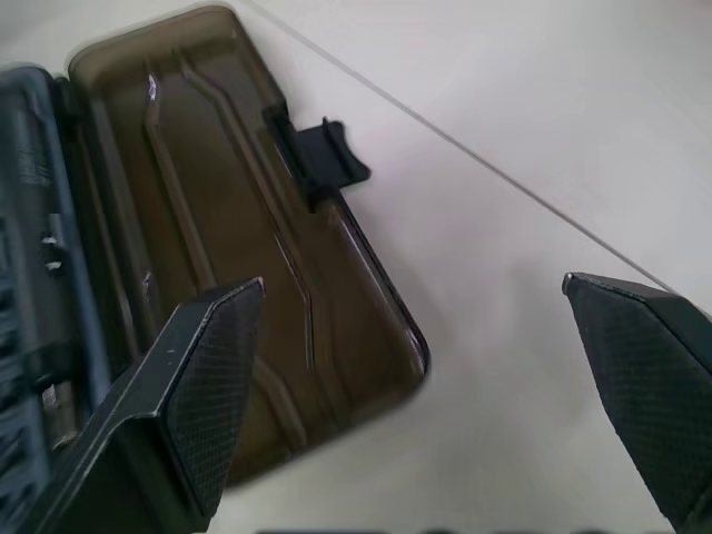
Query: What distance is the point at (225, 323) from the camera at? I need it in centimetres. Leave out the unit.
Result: 7.8
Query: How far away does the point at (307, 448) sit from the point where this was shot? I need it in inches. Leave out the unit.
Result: 5.0
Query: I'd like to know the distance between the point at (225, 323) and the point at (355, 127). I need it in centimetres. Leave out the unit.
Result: 13.8
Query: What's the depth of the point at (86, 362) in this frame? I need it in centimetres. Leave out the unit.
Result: 12.8
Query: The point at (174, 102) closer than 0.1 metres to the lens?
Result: No.
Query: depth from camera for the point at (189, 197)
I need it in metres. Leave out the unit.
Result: 0.177
